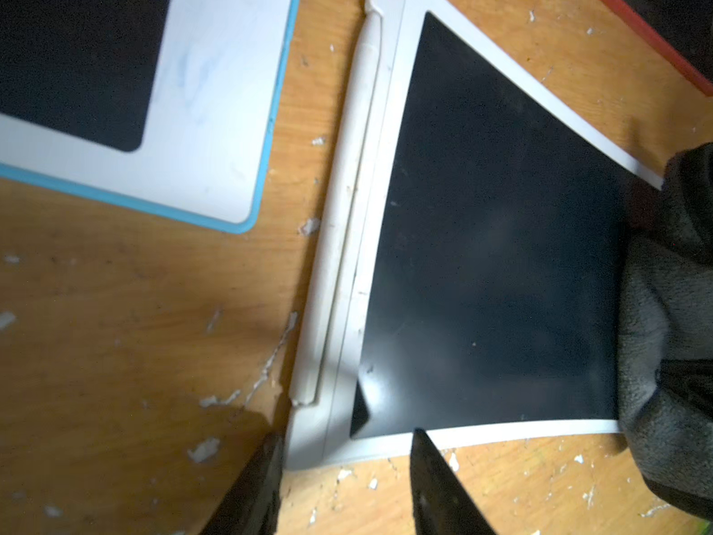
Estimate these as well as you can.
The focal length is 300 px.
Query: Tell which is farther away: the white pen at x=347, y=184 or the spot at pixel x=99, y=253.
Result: The white pen at x=347, y=184
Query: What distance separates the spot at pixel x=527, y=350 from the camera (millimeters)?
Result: 149 millimeters
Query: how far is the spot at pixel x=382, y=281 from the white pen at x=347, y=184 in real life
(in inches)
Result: 1.3 inches
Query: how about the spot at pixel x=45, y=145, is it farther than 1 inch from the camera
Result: Yes
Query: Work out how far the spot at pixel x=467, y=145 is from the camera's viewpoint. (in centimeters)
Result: 12.2 centimeters
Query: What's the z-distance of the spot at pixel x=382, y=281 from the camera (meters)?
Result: 0.106 meters
